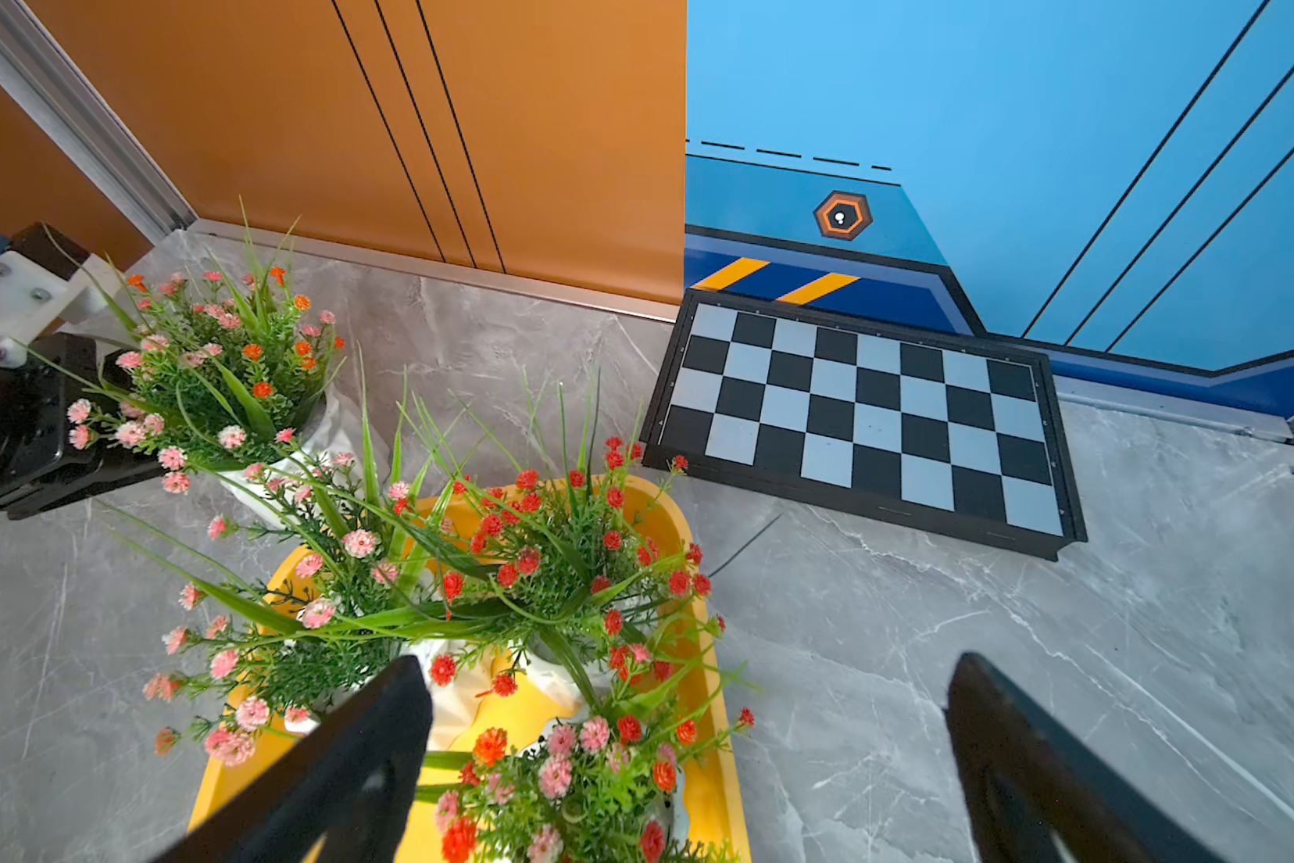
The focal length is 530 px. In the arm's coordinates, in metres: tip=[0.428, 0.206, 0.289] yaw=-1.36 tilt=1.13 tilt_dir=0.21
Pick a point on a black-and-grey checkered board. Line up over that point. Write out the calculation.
Black-and-grey checkered board: pixel (862, 420)
Spot straight below the gripper: (688, 758)
Offset right in the picture ≈ 0.134 m
Offset up in the picture ≈ 0.215 m
Picture right, in the arm's axes = (cos(yaw), sin(yaw)) = (cos(-1.36), sin(-1.36)) = (0.209, -0.978)
Picture up, in the arm's axes = (-sin(yaw), cos(yaw)) = (0.978, 0.209)
Move = offset right × picture right + offset up × picture up = 0.134 × (0.209, -0.978) + 0.215 × (0.978, 0.209) = (0.238, -0.086) m
Target = tip + move = (0.428, 0.206) + (0.238, -0.086) = (0.666, 0.120) m
Length of the move = √(0.238² + (-0.086)²) = 0.253 m
Already lined up (within 0.02 m)? 0.253 ≥ 0.02, so no
